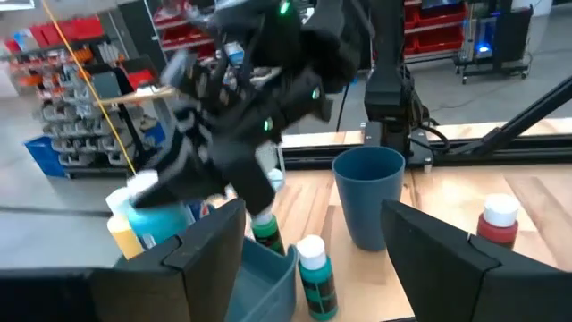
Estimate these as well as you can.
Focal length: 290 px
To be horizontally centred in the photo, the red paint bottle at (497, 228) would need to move left.
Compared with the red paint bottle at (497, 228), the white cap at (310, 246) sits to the left in the photo.
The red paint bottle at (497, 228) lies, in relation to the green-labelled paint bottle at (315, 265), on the right side of it in the image.
